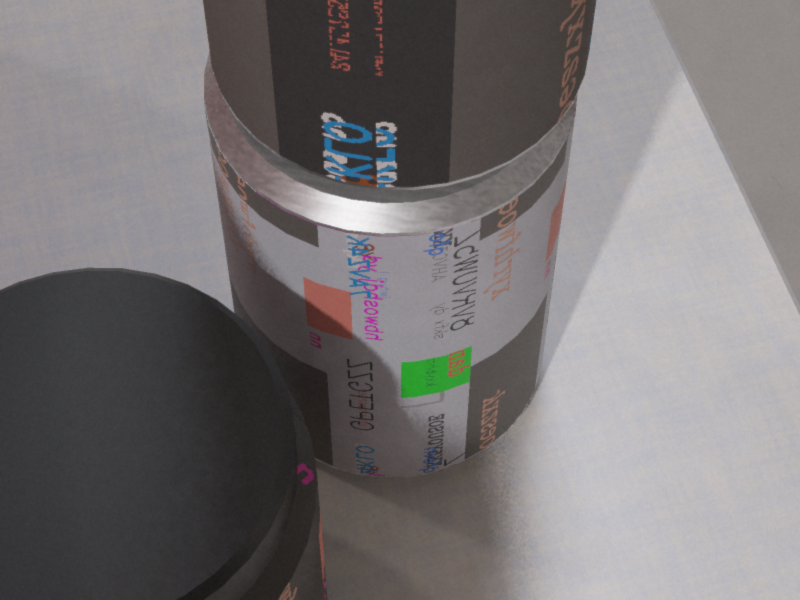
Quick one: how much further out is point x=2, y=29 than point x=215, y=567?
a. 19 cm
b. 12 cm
a. 19 cm
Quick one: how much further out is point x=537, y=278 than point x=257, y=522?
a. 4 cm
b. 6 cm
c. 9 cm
b. 6 cm
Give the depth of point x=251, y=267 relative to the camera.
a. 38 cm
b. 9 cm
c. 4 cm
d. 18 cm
a. 38 cm
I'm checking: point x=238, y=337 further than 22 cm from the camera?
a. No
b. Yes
b. Yes
